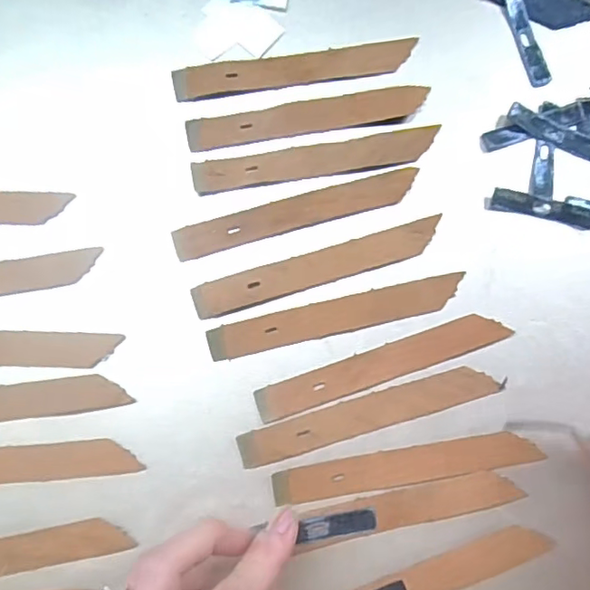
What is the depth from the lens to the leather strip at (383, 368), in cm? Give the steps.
Edges: (257, 409), (500, 323)
Physical span across the line of sight ~ 12.4 cm
Span in the image = sqrt((500 - 257)**2 + (409 - 323)**2) = 258 px
Focal length ~ 560 px
Distance = focal length * physical span / span in the image = 560 * 12.4 / 258 = 26.9 cm
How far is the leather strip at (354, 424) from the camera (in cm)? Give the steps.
Edges: (240, 453), (490, 376)
Physical span across the line of sight ~ 12.3 cm
Span in the image = sqrt((490 - 240)**2 + (453 - 376)**2) = 262 px
Distance = focal length * physical span / span in the image = 560 * 12.3 / 262 = 26.3 cm
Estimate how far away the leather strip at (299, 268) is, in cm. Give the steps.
Edges: (195, 304), (435, 232)
Physical span across the line of sight ~ 12.3 cm
Span in the image = sqrt((435 - 195)**2 + (304 - 232)**2) = 251 px
Distance = focal length * physical span / span in the image = 560 * 12.3 / 251 = 27.4 cm
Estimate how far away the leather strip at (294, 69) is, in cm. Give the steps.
Edges: (173, 86), (410, 53)
Physical span across the line of sight ~ 12.3 cm
Span in the image = sqrt((410 - 173)**2 + (86 - 53)**2) = 239 px
Distance = focal length * physical span / span in the image = 560 * 12.3 / 239 = 28.8 cm
